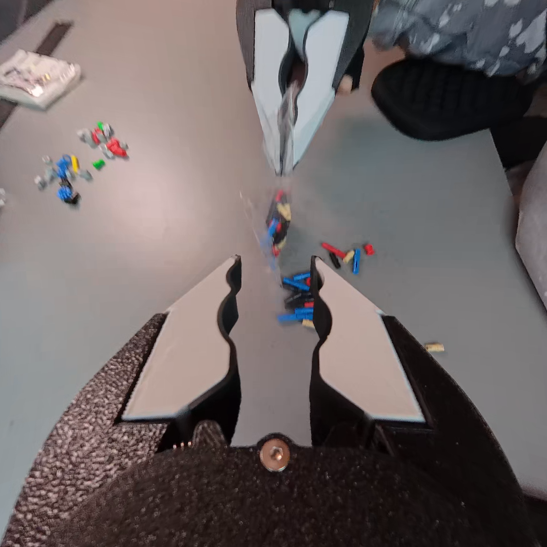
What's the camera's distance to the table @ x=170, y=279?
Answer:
~238 mm
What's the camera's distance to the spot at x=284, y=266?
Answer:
~240 mm
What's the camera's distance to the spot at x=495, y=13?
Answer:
~265 mm
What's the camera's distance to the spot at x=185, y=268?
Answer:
~242 mm
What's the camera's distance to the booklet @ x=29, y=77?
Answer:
~363 mm
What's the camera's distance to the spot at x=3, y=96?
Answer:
~362 mm
